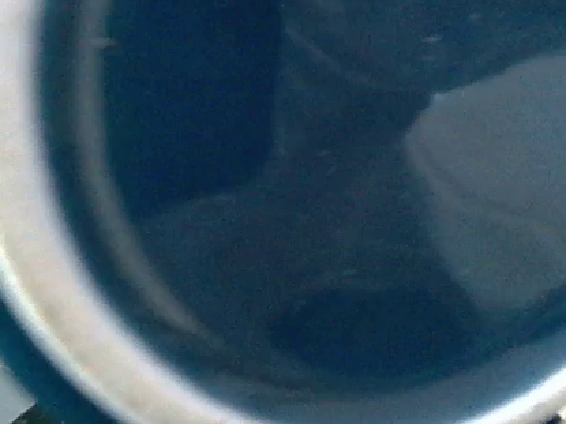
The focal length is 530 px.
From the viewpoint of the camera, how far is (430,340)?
60mm

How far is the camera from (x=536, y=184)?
2.60 inches

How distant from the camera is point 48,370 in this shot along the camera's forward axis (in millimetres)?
53

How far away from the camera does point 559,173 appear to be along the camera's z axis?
2.60 inches

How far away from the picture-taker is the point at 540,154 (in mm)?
66

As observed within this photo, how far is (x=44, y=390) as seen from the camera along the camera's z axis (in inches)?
2.09

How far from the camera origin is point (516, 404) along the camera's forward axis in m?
0.057

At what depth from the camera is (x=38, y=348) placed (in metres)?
0.052
